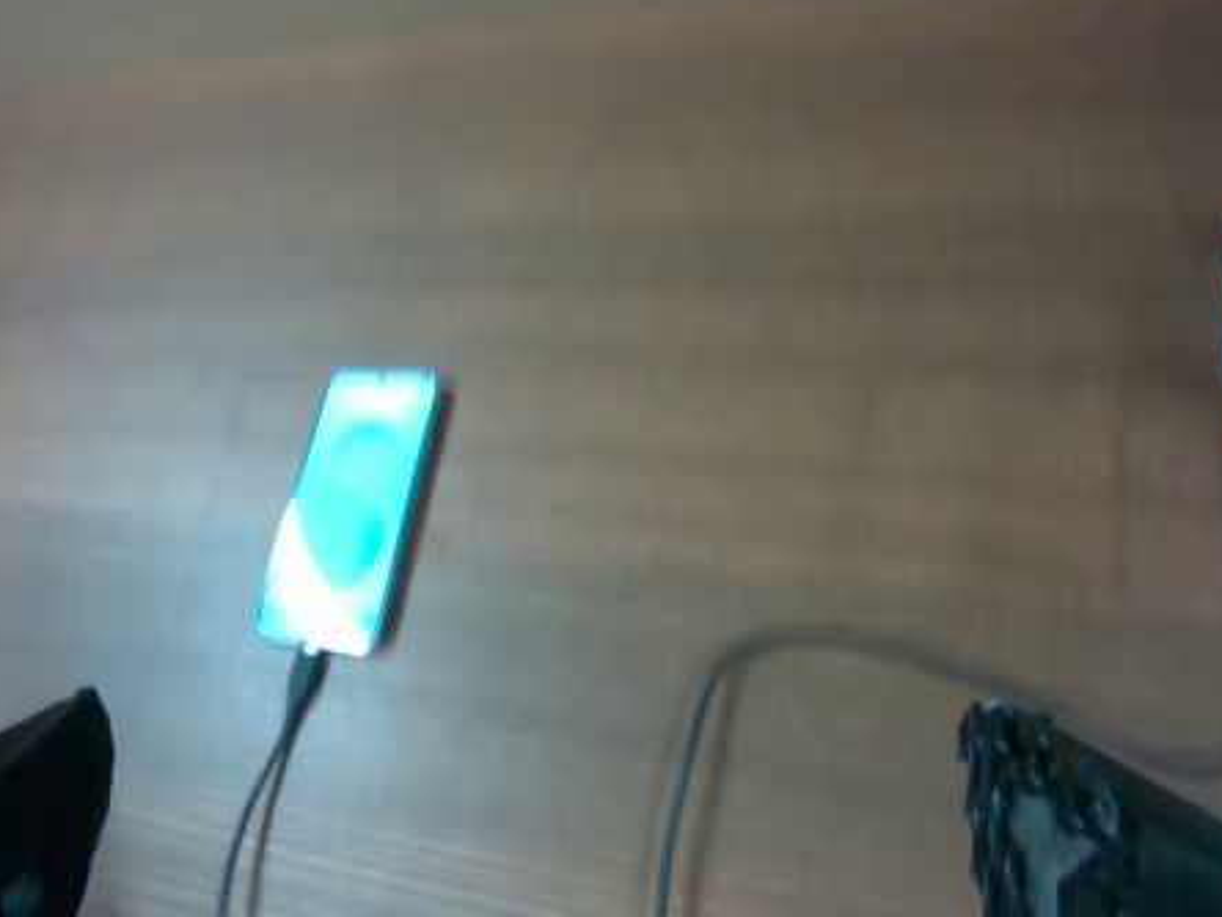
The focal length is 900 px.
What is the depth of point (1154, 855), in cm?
6.7
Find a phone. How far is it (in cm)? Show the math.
Position in the image: (345, 530)
Endpoints: (315, 649), (385, 371)
Size in pixels = √((385 - 315)² + (649 - 371)²) = 287 px
Physical size ≈ 15.0 cm
Depth = focal length × physical size / size in pixels = 900 × 15.0 / 287 = 47.0 cm
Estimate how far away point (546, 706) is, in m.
0.39
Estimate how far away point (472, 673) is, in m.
0.40
